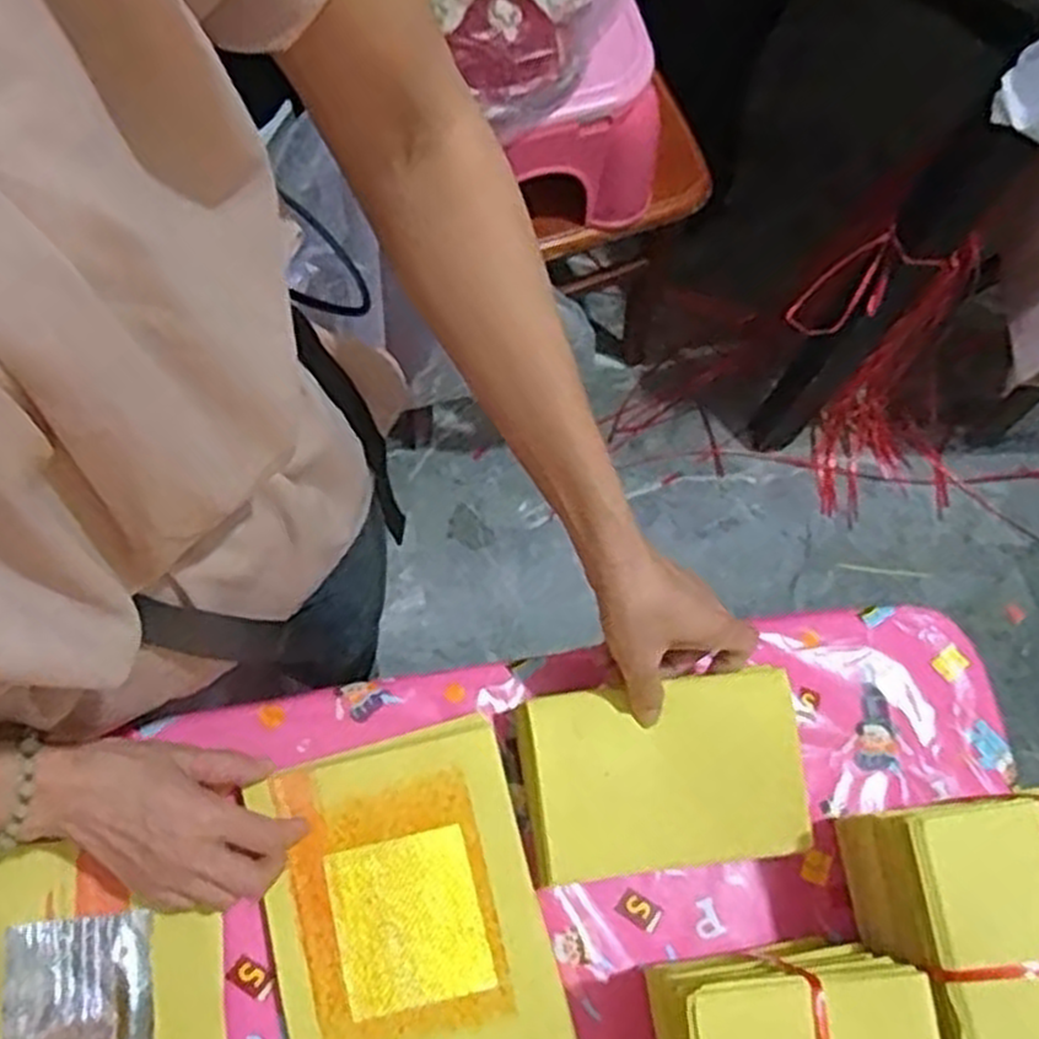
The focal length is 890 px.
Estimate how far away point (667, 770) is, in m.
0.542
